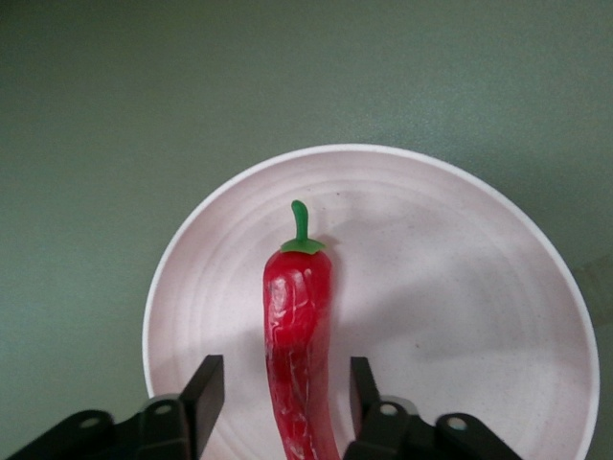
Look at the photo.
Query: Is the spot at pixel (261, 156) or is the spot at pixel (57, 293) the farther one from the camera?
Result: spot at pixel (57, 293)
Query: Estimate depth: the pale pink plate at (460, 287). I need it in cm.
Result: 16.6
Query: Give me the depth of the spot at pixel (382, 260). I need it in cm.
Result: 17.3
